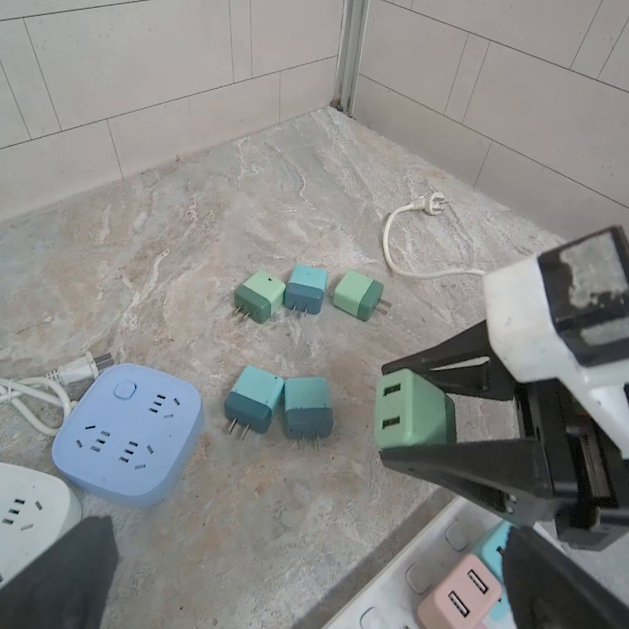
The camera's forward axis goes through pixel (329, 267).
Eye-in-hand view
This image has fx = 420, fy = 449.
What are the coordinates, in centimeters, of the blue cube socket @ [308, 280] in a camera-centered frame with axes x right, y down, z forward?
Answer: [-0.3, -1.5, 47.4]
